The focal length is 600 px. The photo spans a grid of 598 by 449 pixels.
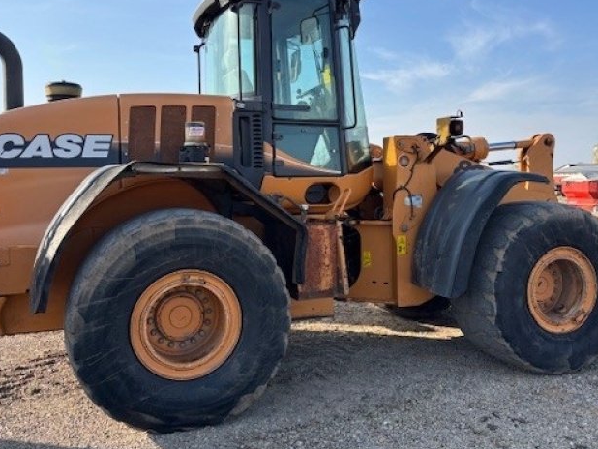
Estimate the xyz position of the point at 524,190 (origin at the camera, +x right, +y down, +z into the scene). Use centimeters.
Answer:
(193, -29, 511)

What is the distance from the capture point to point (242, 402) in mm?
3680

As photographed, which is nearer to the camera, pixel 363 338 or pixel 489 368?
pixel 489 368

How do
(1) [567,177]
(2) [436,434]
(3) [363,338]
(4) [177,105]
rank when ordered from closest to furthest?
(2) [436,434]
(4) [177,105]
(3) [363,338]
(1) [567,177]

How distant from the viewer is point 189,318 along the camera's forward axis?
3754mm

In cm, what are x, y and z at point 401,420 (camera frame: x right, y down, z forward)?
(62, 119, 371)

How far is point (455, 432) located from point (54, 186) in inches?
118

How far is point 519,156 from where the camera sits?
566 centimetres

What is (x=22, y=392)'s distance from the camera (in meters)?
4.32

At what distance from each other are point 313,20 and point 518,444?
3.32 metres

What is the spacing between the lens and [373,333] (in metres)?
5.81

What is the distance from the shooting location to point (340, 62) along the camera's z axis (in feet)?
15.7

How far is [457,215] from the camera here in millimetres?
4550

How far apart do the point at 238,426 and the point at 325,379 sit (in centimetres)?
98

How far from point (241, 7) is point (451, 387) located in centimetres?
317

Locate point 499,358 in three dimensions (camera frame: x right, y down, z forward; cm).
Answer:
(151, 100, 455)

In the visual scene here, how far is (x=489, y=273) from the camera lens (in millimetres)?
4459

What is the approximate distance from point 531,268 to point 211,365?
98.0 inches

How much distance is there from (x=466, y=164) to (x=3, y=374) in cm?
420

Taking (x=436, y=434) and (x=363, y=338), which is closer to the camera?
(x=436, y=434)

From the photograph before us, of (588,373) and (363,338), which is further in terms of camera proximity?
(363,338)

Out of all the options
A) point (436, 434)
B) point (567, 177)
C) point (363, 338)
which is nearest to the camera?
point (436, 434)

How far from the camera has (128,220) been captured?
400cm
